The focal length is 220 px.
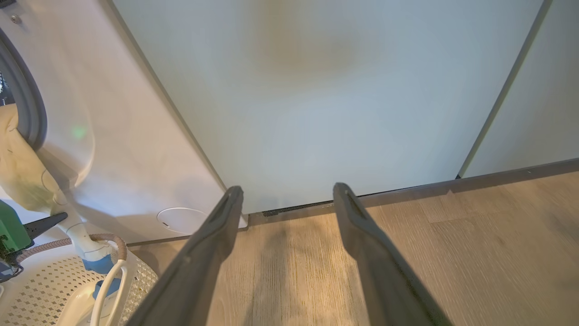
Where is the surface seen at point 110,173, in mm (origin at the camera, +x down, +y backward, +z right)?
(15, -328, -273)

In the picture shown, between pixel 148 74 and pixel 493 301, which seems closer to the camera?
pixel 148 74

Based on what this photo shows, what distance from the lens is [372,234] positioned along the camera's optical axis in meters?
0.08

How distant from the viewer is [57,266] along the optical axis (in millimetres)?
428

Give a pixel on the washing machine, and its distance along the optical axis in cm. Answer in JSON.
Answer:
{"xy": [113, 135], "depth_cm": 27.9}

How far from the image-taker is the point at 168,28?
196 mm

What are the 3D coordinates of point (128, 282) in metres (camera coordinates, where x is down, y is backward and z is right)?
(0.192, -0.346, -0.260)

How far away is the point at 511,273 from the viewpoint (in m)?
0.36

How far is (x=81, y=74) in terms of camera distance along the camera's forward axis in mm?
219

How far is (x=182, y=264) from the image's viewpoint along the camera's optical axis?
0.06 metres

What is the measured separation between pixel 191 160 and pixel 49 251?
0.38m

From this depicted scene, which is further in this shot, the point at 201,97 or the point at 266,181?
the point at 266,181

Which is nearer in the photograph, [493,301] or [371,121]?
[371,121]

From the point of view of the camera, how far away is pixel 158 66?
220 millimetres

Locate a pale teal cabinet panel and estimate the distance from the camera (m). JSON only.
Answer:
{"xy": [317, 90], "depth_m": 0.253}

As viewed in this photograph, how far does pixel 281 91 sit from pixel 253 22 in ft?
0.24

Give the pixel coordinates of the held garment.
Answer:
(22, 181)

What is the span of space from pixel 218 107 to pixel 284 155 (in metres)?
0.12

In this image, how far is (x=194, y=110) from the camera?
0.856 feet

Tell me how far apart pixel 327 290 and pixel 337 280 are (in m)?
0.03
